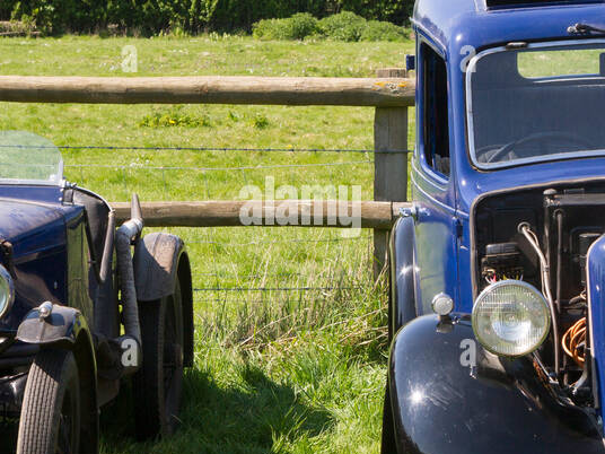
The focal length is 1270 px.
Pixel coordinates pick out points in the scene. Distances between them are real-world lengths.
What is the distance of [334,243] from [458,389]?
353cm

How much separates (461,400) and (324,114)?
546 inches

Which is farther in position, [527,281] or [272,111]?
[272,111]

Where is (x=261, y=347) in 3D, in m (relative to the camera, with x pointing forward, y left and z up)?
(6.91, 0.22, -0.66)

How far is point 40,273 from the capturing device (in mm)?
5003

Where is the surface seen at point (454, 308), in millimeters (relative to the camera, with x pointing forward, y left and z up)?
(4690, -561, -303)

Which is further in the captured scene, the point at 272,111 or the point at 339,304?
the point at 272,111

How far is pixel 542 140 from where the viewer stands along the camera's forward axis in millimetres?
4820

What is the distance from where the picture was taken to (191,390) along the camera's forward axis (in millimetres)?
6487

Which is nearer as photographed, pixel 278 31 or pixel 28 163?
pixel 28 163

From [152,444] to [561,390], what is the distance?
2264mm

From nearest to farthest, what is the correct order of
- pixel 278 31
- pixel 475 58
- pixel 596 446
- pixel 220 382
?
pixel 596 446, pixel 475 58, pixel 220 382, pixel 278 31

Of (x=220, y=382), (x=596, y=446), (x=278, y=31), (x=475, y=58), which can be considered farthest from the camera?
(x=278, y=31)

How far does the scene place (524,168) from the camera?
15.3 feet

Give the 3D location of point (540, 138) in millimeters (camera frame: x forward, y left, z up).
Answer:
(4828, -900, 335)

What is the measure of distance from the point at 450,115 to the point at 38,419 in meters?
1.93

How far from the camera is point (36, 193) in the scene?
5.48 meters

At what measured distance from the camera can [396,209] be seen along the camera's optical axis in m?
6.70

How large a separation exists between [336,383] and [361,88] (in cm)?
157

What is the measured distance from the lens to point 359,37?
1190 inches

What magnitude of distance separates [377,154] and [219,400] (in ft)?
5.45

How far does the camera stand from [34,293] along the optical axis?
16.1 ft

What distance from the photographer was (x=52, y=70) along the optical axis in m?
21.7
